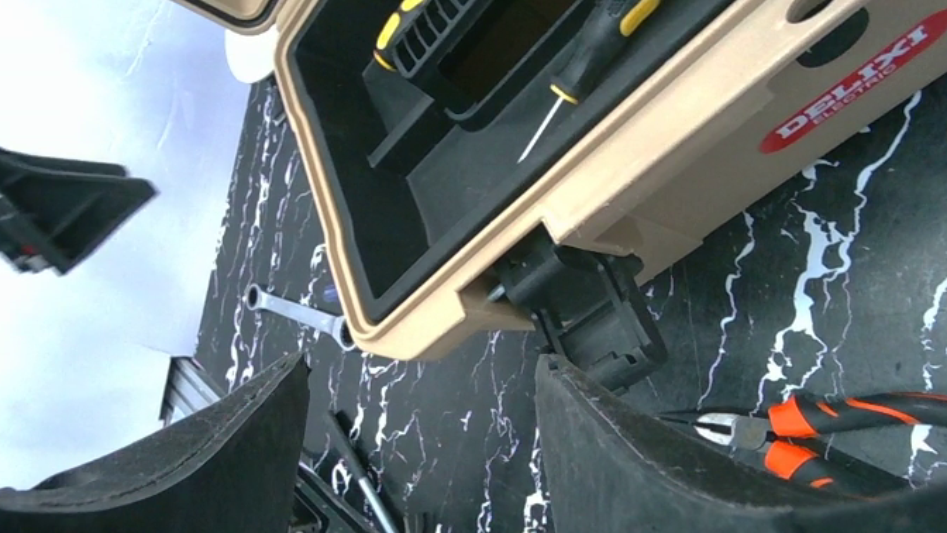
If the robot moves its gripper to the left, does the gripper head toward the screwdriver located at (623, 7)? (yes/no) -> No
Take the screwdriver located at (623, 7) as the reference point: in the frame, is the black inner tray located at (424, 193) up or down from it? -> down
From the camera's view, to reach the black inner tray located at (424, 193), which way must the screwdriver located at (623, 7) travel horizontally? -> left
